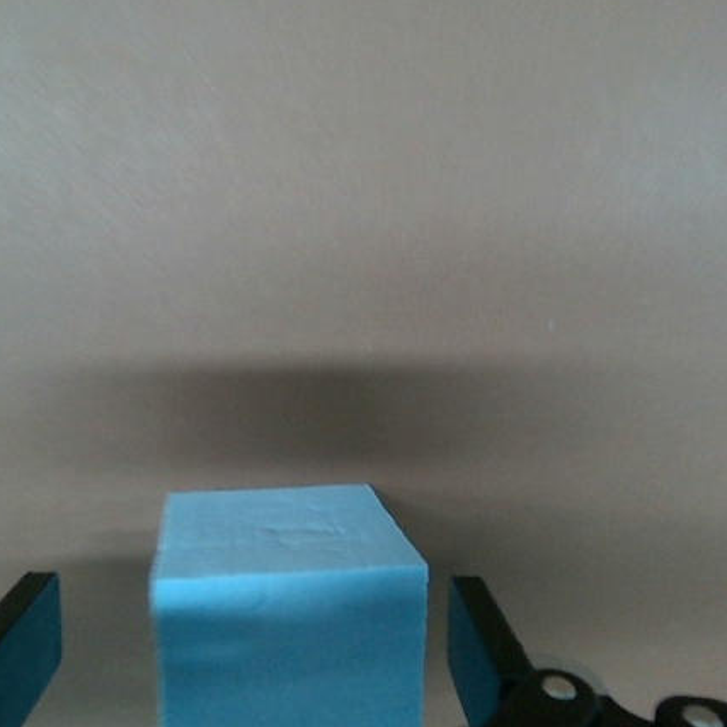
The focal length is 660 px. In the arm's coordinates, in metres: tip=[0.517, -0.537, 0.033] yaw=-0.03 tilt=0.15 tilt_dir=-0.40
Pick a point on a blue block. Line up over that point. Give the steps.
Blue block: pixel (286, 591)
Going straight down, the gripper lands at: (256, 588)
Error right in the image: about 0.005 m
Error up in the image: about 0.014 m
Image right, in the arm's axes = (cos(yaw), sin(yaw)) = (cos(-0.03), sin(-0.03)) = (1.000, -0.030)
Image up, in the arm's axes = (-sin(yaw), cos(yaw)) = (0.030, 1.000)
Move = error right * image right + error up * image up = 0.005 * (1.000, -0.030) + 0.014 * (0.030, 1.000) = (0.005, 0.014) m
New position = tip + move = (0.517, -0.537) + (0.005, 0.014) = (0.522, -0.523) m
Distance to move = sqrt(0.005^2 + 0.014^2) = 0.015 m
Already lined up (within 0.02 m)? 0.015 < 0.02, so yes
